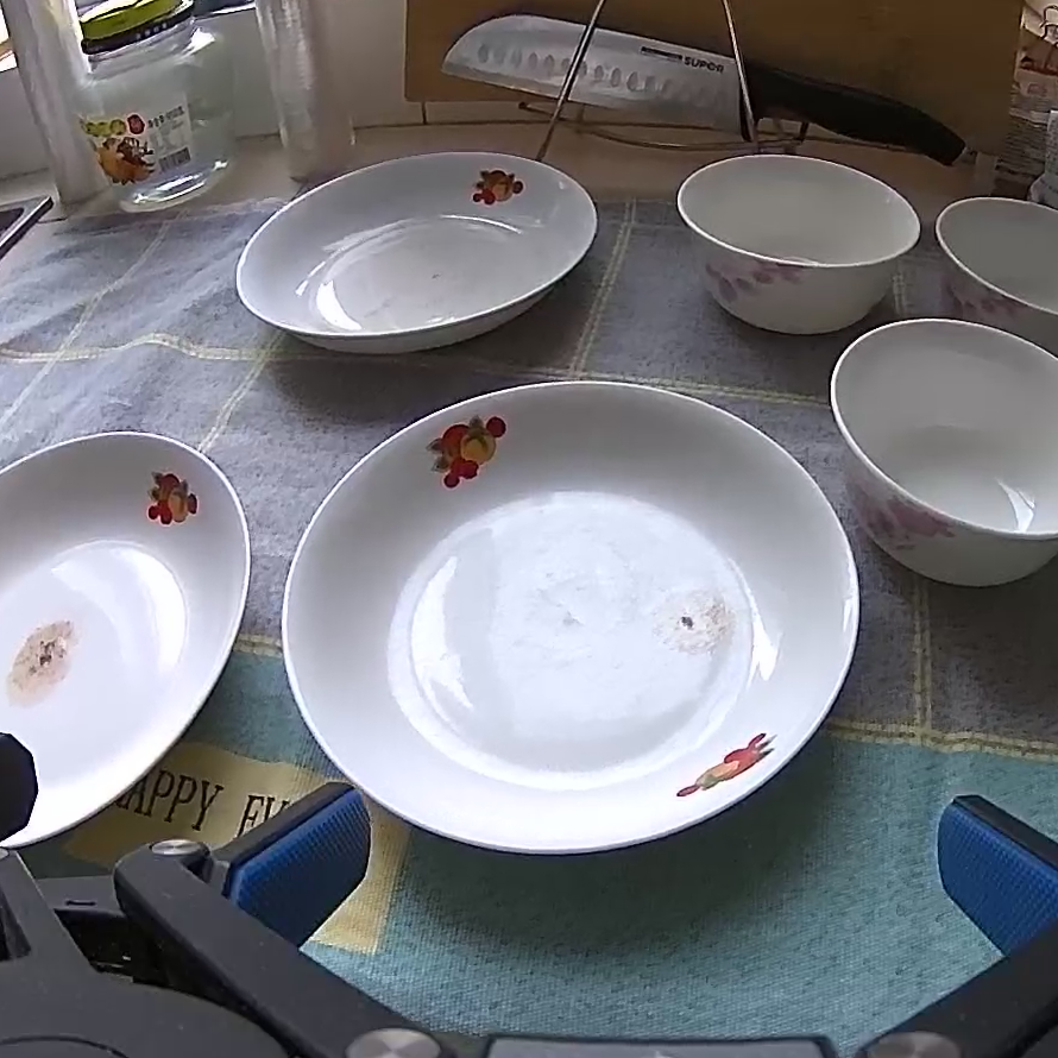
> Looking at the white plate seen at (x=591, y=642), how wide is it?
I'd say 18.1 centimeters.
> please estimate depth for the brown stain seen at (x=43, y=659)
Depth: 28.0 centimeters.
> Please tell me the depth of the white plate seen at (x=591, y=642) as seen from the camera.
Somewhere near 29.4 centimeters.
